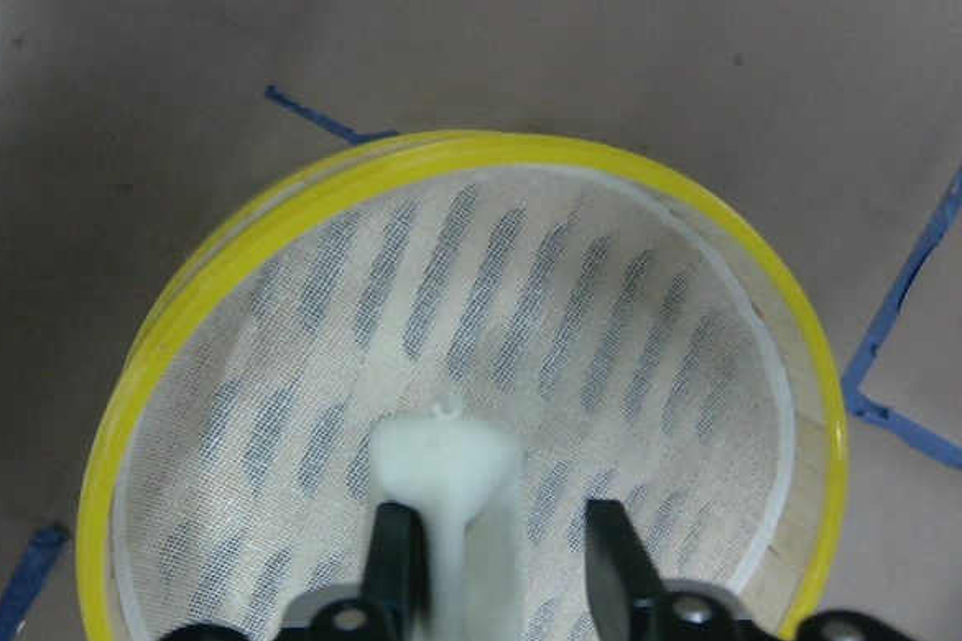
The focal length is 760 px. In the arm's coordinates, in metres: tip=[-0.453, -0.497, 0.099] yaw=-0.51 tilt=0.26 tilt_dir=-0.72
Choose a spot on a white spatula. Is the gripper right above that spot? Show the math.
White spatula: pixel (444, 475)
Where the gripper would land: (495, 546)
Gap right in the picture: about -0.010 m
Gap up in the picture: about 0.016 m
Picture right, in the arm's axes = (cos(yaw), sin(yaw)) = (cos(-0.51), sin(-0.51)) = (0.873, -0.488)
Picture up, in the arm's axes = (-sin(yaw), cos(yaw)) = (0.488, 0.873)
Move = gap right * picture right + gap up * picture up = -0.010 * (0.873, -0.488) + 0.016 * (0.488, 0.873) = (-0.001, 0.019) m
New position = tip + move = (-0.453, -0.497) + (-0.001, 0.019) = (-0.454, -0.478) m
Length of the move = sqrt((-0.001)^2 + 0.019^2) = 0.019 m
Lined up (within 0.02 m)? 0.019 < 0.02, so yes
